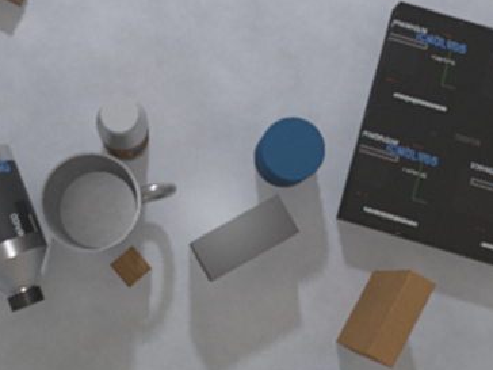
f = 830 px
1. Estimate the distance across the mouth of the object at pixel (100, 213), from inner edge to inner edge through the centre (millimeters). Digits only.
78
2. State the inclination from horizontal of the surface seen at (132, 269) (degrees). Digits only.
0
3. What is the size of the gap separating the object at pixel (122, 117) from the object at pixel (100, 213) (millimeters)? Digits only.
8
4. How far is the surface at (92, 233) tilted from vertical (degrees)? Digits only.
90
